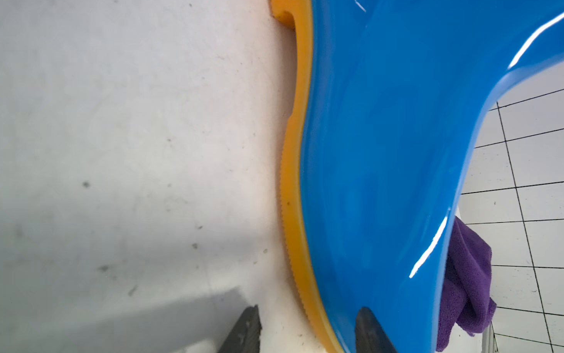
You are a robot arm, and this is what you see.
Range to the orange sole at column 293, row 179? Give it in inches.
4.1 in
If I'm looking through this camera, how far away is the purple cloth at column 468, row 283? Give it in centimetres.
22.9 cm
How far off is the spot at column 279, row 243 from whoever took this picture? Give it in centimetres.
11.3 cm
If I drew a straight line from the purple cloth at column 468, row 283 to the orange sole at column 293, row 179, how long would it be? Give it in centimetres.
22.6 cm
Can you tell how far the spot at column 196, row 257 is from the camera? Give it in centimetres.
8.5 cm
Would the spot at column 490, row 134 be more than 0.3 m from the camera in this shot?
yes
